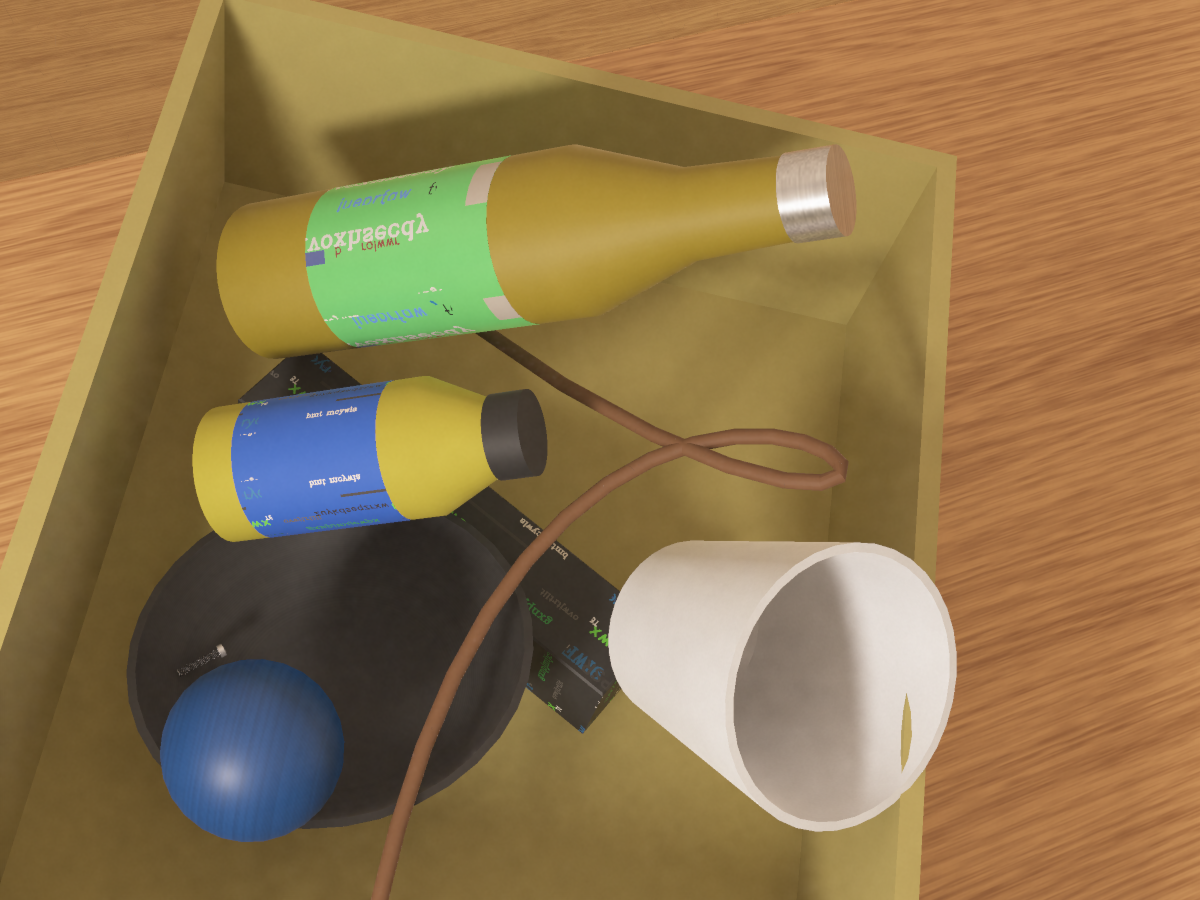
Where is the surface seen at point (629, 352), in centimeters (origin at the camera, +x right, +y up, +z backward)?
(1.3, 4.3, -76.5)

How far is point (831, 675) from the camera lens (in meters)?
0.605

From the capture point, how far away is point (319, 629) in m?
0.649

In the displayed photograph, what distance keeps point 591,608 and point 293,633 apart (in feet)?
0.364

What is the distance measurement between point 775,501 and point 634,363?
0.086 metres

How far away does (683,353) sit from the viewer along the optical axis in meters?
0.770

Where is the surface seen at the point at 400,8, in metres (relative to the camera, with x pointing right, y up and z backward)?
(-0.227, 0.503, -1.996)

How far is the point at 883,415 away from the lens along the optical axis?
69.1 cm

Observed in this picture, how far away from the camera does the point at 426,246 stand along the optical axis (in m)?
0.604

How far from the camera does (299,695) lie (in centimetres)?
53.9

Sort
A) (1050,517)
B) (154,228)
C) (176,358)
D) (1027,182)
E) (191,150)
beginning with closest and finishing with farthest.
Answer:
(154,228) < (191,150) < (176,358) < (1050,517) < (1027,182)

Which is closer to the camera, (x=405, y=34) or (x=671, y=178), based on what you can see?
(x=671, y=178)

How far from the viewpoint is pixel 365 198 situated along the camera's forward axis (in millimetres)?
624

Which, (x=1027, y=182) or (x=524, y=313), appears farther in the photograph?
(x=1027, y=182)

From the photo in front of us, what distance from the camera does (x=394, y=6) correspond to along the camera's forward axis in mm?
1995

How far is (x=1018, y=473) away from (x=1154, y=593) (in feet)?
0.254

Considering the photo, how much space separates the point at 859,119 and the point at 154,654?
17.35 inches

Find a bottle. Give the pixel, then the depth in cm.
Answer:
(506, 242), 59.1 cm
